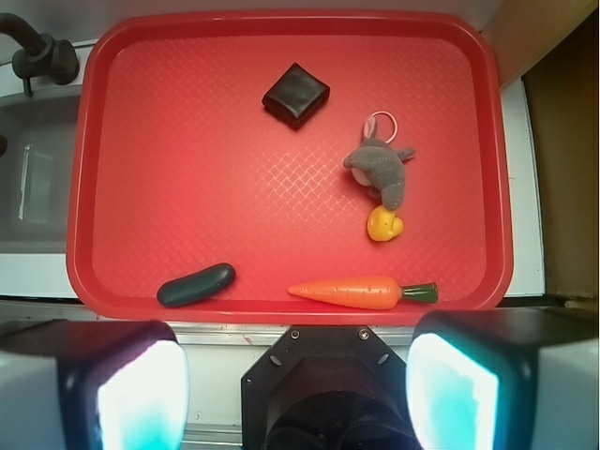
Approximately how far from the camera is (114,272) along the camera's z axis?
0.969 ft

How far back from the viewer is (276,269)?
11.35 inches

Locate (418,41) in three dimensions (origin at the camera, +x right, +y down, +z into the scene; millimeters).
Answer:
(137, -193, 304)

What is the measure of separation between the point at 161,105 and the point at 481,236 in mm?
339

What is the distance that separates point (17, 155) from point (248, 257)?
0.931ft

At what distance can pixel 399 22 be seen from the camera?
0.293 m

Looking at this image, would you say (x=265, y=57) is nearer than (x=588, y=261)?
No

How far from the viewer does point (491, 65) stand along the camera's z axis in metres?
0.282

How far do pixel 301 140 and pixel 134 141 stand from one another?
16.9cm

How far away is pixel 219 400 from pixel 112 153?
26.4cm

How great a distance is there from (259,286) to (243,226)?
2.29 inches

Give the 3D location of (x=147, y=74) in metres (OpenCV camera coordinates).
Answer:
(-0.144, -0.162, 0.313)

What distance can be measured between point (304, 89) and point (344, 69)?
57 mm

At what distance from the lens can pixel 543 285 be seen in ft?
0.916

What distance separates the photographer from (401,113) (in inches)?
11.70

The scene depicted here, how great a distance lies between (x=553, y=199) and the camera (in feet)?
0.901

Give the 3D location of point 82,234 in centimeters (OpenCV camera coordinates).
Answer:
(-19.6, 0.5, 29.0)

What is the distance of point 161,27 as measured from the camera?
1.006ft

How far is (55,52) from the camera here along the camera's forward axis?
297 mm

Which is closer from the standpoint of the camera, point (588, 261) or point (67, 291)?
point (588, 261)
